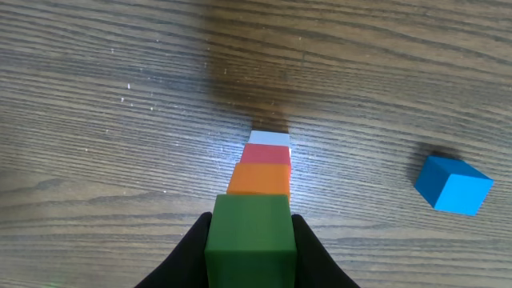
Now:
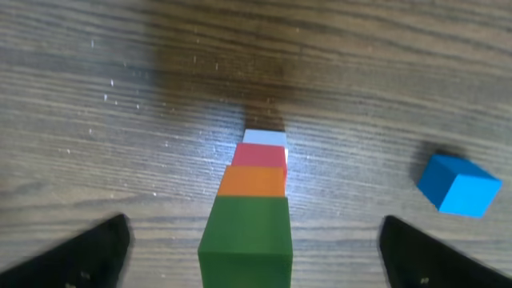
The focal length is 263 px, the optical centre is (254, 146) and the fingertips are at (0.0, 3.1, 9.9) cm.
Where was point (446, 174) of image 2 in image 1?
[441, 174]
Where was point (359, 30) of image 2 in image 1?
[357, 39]
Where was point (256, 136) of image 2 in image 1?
[261, 137]
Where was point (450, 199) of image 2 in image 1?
[444, 198]
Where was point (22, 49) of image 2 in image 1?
[49, 56]
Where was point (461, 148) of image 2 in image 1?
[455, 149]
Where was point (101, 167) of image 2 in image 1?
[115, 165]
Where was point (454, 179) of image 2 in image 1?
[447, 179]
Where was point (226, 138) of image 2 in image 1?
[232, 139]
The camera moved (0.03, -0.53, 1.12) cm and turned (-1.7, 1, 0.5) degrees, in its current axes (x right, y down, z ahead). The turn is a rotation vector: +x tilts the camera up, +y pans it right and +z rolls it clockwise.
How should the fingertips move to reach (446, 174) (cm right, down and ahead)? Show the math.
Same point in image 1: (441, 174)
Lens distortion: small
Without the rotation = (441, 174) rotated by (1.7, -1, -0.5) degrees = (434, 164)
Shift in x = 434 - 446 = -12 px
Pixels from centre = 434 - 254 = 180 px
Depth = (focal length × move right - pixels from centre × move ahead) / shift = (263 × 0.03 - 180 × 1.12) / (-12) = (7.89 - 201.6) / (-12) = -193.71 / (-12) = 16.1 cm
Right of the camera = (x - centre x) × depth / focal length = (446 - 254) × 16.1 / 263 = 11.8 cm
Down from the camera = (y - centre y) × depth / focal length = (174 - 146) × 16.1 / 263 = 1.7 cm
Offset = (right, down, depth) - fingertips = (11.8, 1.7, 16.1) - (0.0, 3.1, 9.9) = (11.8, -1.4, 6.2) cm
Between the fingers? no
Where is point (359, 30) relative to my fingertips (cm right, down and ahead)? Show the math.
Same point in image 1: (357, 39)
Lens distortion: small
Without the rotation = (357, 39) rotated by (1.7, -1, -0.5) degrees = (352, 30)
Shift in x = 352 - 359 = -7 px, too small to triangulate
Depth by eye ≈ 14.1 cm
Right of the camera = (x - centre x) × depth / focal length = (359 - 254) × 14.1 / 263 = 5.6 cm
Down from the camera = (y - centre y) × depth / focal length = (30 - 146) × 14.1 / 263 = -6.2 cm
Offset = (right, down, depth) - fingertips = (5.6, -6.2, 14.1) - (0.0, 3.1, 9.9) = (5.6, -9.3, 4.2) cm
Between the fingers? no
